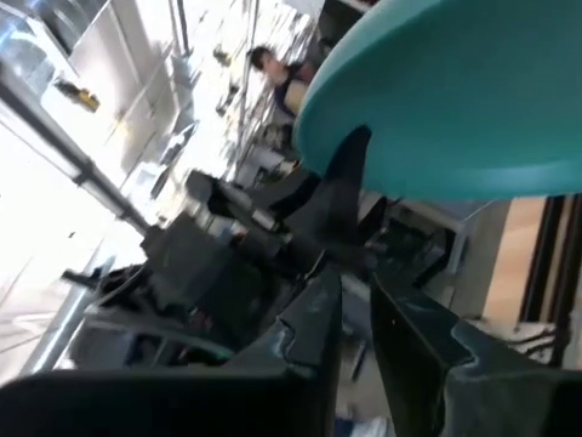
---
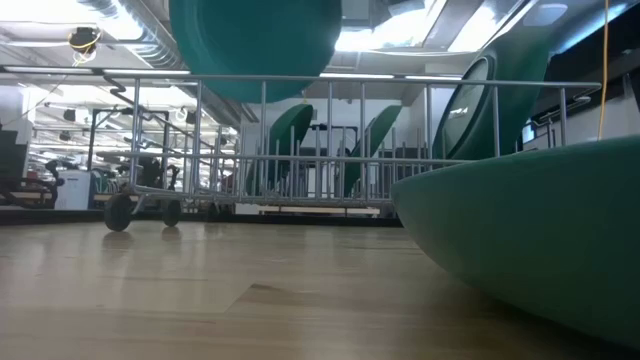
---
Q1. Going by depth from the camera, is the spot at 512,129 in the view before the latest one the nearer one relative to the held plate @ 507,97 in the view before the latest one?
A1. no

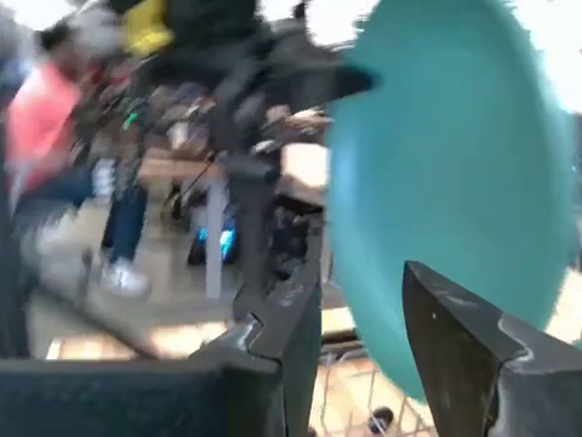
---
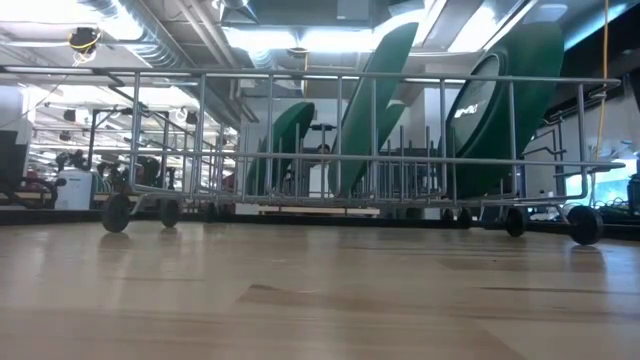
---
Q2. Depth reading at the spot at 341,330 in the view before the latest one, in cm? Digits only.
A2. 83.6

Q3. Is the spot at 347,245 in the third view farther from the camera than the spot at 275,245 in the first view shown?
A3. yes

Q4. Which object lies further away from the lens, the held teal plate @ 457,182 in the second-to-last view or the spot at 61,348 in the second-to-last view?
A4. spot at 61,348 in the second-to-last view

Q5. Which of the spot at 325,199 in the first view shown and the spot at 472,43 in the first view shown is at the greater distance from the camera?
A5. spot at 325,199 in the first view shown

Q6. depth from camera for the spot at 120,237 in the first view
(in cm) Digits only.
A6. 449.0

